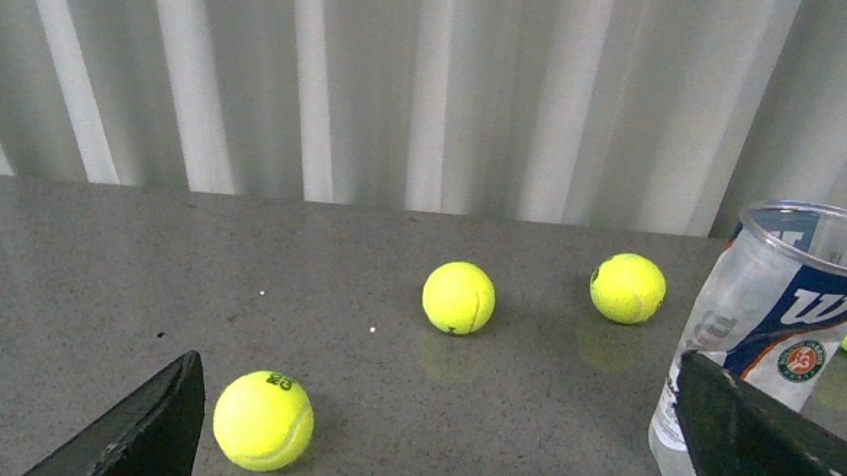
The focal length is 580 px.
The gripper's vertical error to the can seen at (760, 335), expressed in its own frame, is 5.5in down.
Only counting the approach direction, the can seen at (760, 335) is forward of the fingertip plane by 7.4in.
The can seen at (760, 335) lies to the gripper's right.
